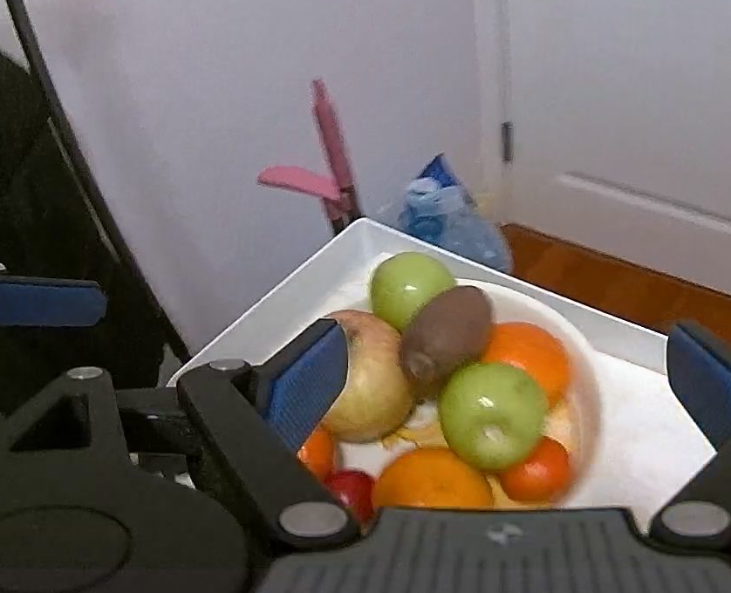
Between pixel (235, 135) and pixel (23, 253), the nearer to the camera turns out to be pixel (23, 253).
Seen from the camera, pixel (208, 172) lies at a depth of 92.9 cm.
The additional distance from the camera to pixel (514, 48), beyond pixel (345, 41), is 24.3 cm.
Measured from the camera, pixel (481, 23) sits behind pixel (51, 202) by 65.4 cm.
From pixel (481, 23) to pixel (514, 48) it is 9.0 cm.
Pixel (208, 172) and pixel (345, 41) sit about 32.8 cm from each other.
